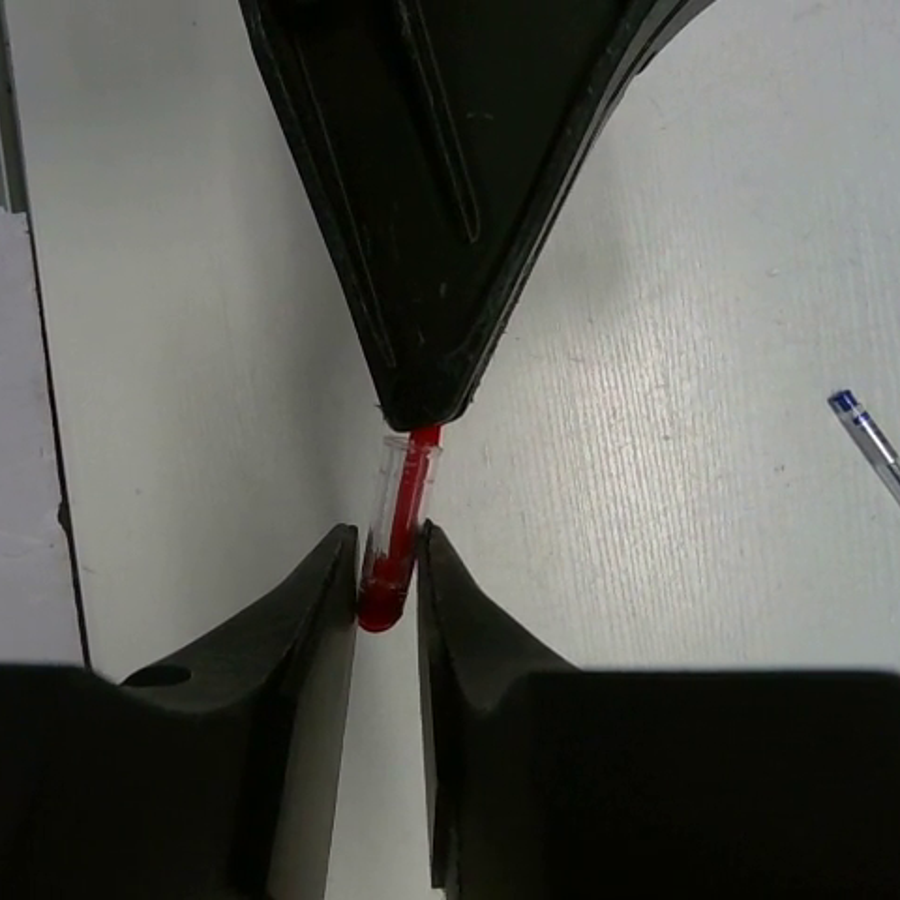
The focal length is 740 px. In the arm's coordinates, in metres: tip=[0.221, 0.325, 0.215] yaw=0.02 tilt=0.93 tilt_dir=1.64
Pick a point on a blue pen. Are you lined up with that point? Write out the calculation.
Blue pen: at (865, 432)
Going straight down, the gripper lands at: (387, 542)
Error right in the picture ≈ 0.195 m
Error up in the picture ≈ 0.038 m
Picture right, in the arm's axes = (cos(yaw), sin(yaw)) = (cos(0.02), sin(0.02)) = (1.000, 0.020)
Picture up, in the arm's axes = (-sin(yaw), cos(yaw)) = (-0.020, 1.000)
Move = error right × picture right + error up × picture up = 0.195 × (1.000, 0.020) + 0.038 × (-0.020, 1.000) = (0.194, 0.042) m
Goal = tip + move = (0.221, 0.325) + (0.194, 0.042) = (0.415, 0.367) m
Length of the move = √(0.194² + 0.042²) = 0.198 m
Lined up (within 0.02 m)? 0.198 ≥ 0.02, so no
